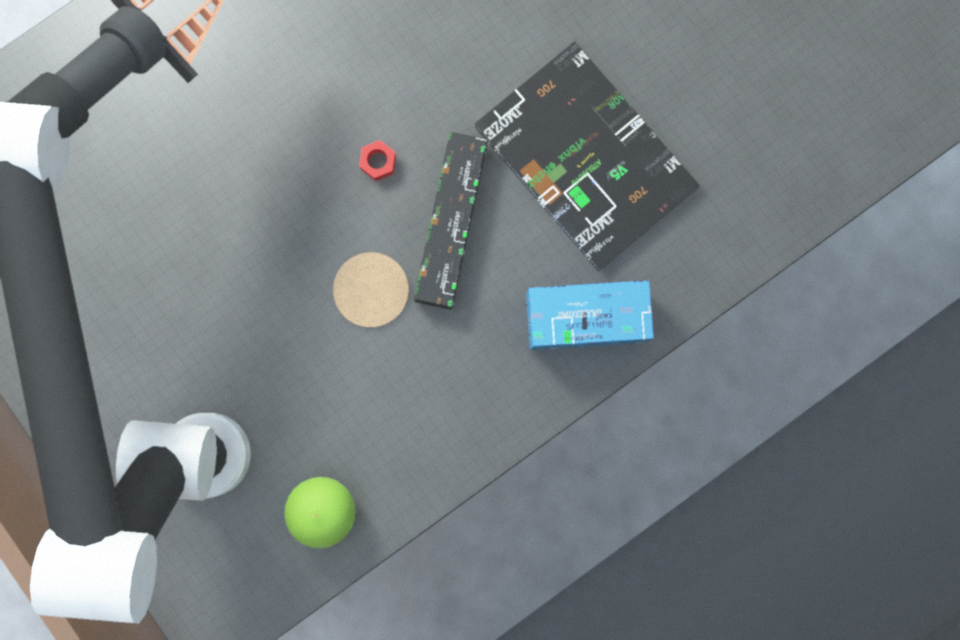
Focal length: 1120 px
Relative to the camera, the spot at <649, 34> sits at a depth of 4.4 ft.
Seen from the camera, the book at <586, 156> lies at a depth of 4.3 ft.
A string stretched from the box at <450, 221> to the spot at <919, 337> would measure 3.7 ft.
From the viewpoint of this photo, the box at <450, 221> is 4.2 ft away.
